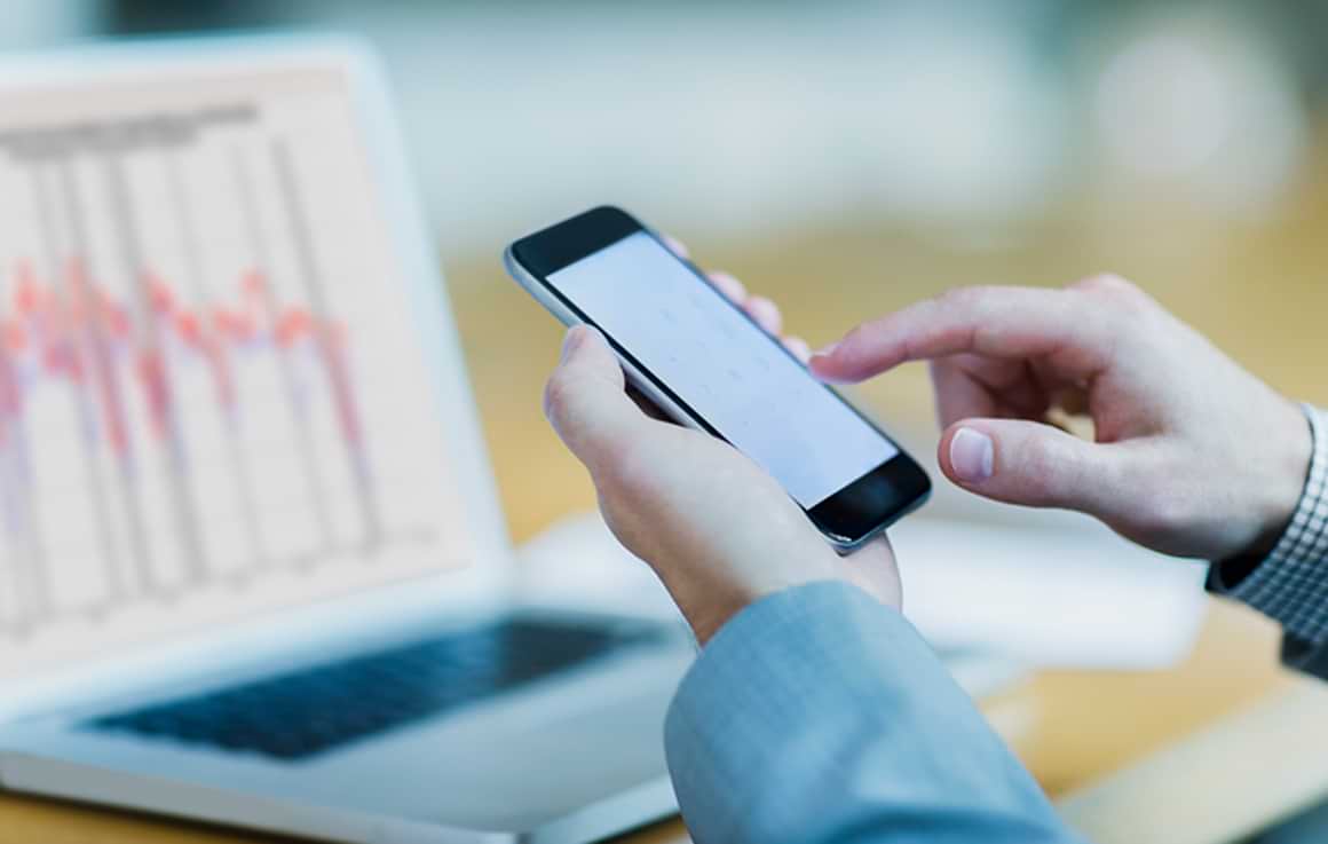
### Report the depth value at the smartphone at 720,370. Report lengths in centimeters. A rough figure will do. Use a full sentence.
Measured from the camera, the smartphone at 720,370 is 59 cm away.

